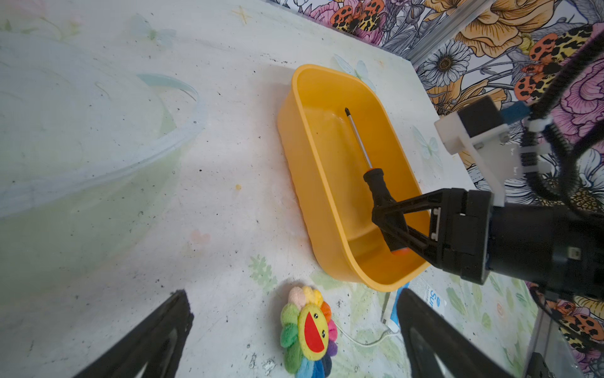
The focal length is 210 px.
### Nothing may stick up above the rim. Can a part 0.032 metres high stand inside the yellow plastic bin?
Yes.

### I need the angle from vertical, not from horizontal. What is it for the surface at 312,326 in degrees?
75°.

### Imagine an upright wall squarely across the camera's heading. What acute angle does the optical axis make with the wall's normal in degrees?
51°.

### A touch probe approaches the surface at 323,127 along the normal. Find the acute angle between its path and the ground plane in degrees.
89°.

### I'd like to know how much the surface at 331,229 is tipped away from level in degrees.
83°.

